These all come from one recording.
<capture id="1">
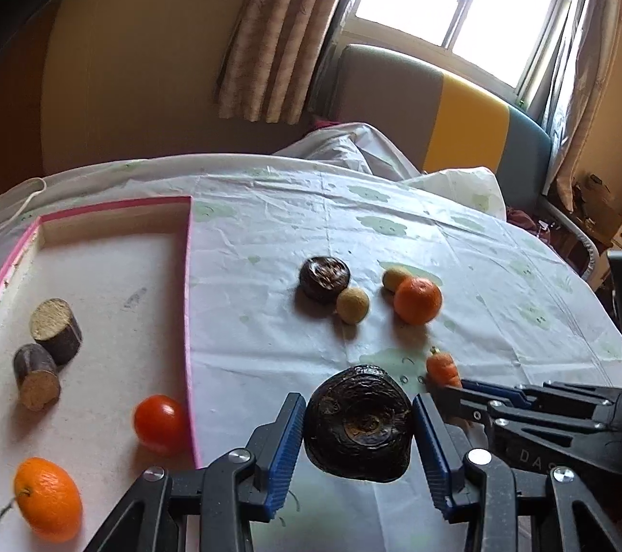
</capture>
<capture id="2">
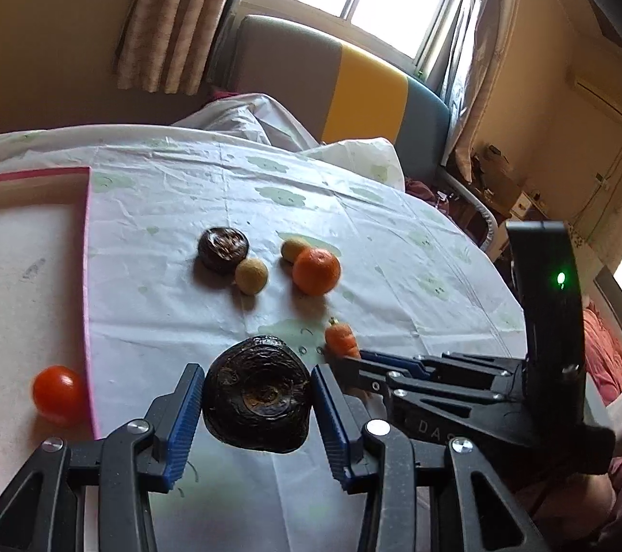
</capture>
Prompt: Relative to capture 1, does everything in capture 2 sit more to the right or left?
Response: left

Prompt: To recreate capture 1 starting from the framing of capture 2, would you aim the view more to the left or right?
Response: left

